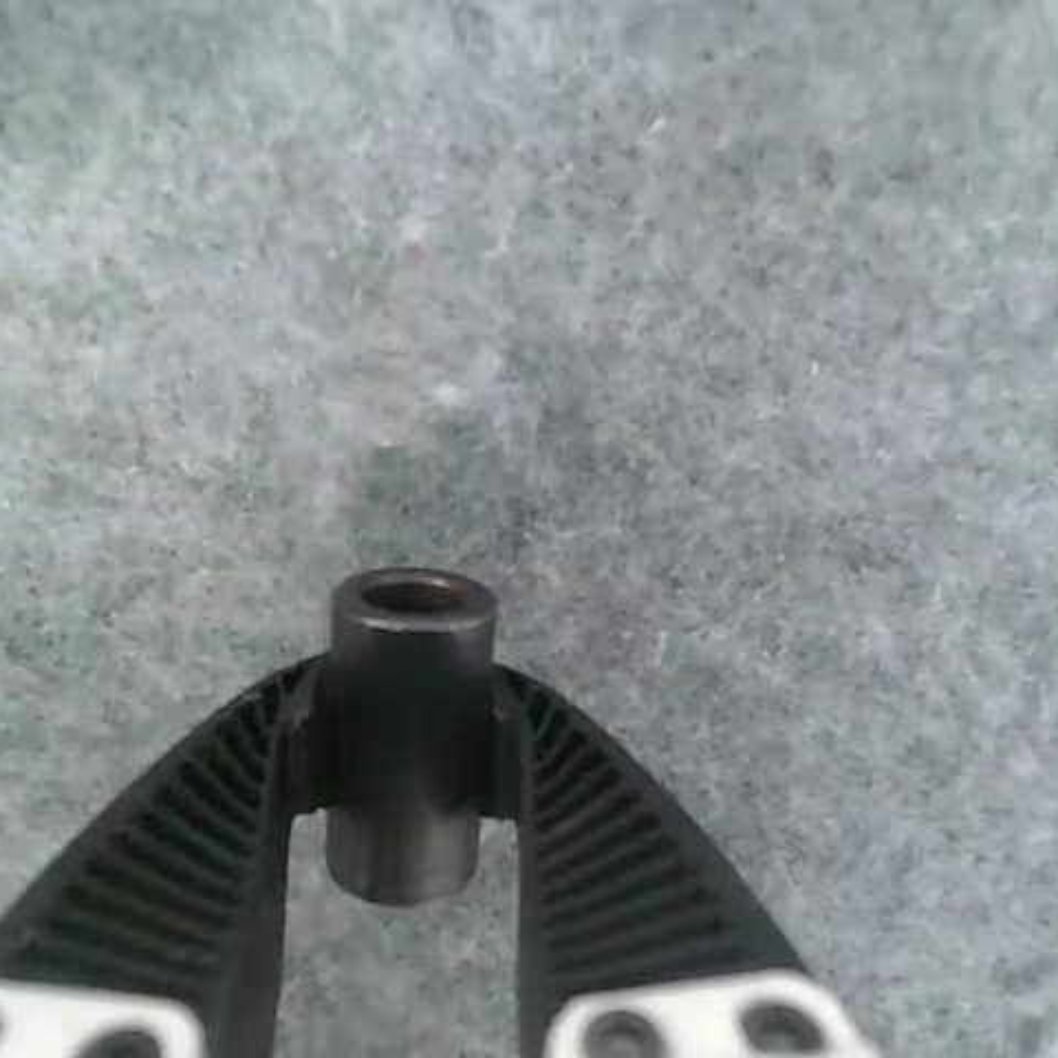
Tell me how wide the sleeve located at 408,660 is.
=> 2.2cm
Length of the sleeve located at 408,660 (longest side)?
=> 4.0cm
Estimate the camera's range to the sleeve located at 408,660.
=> 10.9cm
